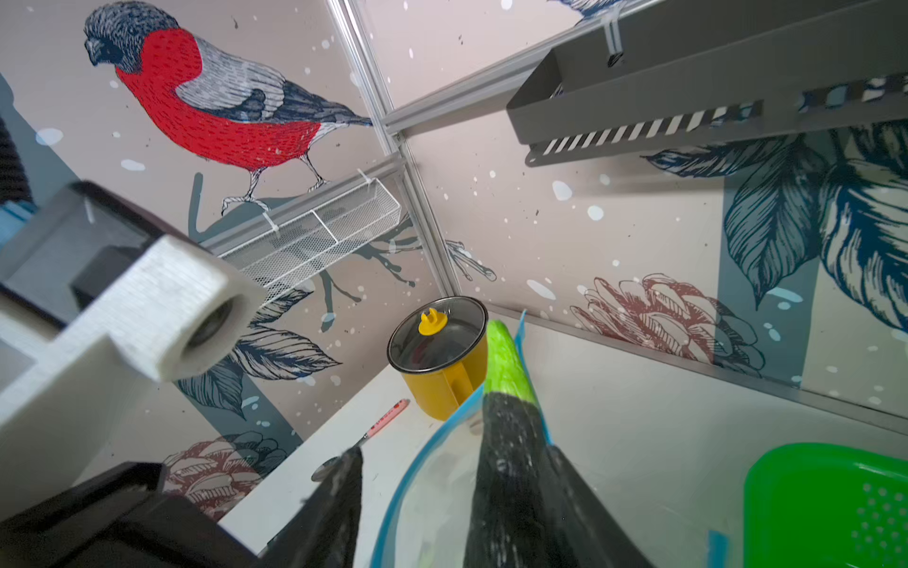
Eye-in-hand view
**you're the gripper. is the yellow pot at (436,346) less than 90 cm from your fingertips?**
Yes

**you're the gripper. is the green basket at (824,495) less than 73 cm from your fingertips?**
Yes

